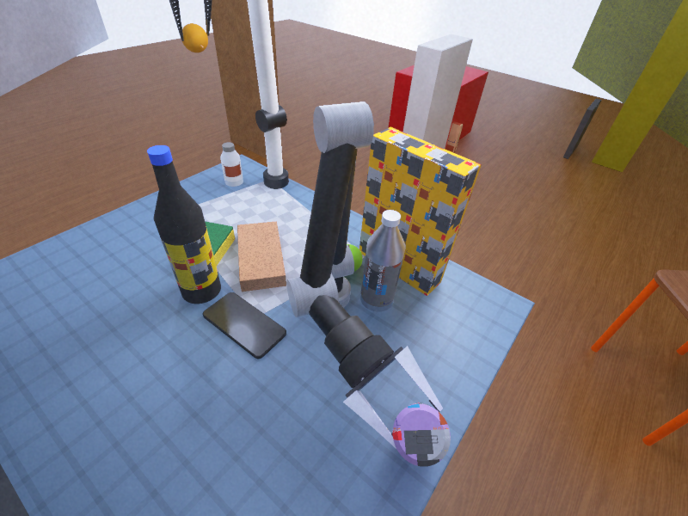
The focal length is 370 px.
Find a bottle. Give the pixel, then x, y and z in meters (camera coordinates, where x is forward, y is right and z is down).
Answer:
(183,232), at (0.598, -0.259, -0.041)

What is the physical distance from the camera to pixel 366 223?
0.779m

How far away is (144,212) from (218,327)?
431 mm

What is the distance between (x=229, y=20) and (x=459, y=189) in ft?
7.226

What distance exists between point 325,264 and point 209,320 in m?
0.289

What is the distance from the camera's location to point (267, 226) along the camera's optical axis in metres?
0.846

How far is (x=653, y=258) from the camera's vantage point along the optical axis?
205.4cm

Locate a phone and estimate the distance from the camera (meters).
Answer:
[245, 324], 0.675 meters

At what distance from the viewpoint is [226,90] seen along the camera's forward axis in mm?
2509

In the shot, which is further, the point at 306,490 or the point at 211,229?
the point at 211,229

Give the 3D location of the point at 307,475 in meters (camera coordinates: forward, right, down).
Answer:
(0.508, -0.050, 0.299)

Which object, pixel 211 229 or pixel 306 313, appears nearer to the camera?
pixel 306 313

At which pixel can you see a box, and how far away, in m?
[420, 199], 0.651 m

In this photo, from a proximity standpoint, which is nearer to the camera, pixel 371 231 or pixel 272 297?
pixel 272 297

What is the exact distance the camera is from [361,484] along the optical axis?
50.3 centimetres

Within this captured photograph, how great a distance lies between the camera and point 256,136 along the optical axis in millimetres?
2559

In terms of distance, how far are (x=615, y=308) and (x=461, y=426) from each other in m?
1.636

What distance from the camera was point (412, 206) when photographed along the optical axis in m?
0.671

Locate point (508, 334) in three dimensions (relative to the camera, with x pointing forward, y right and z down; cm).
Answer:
(70.1, 31.2, 14.6)

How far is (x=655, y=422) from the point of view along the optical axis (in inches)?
53.59
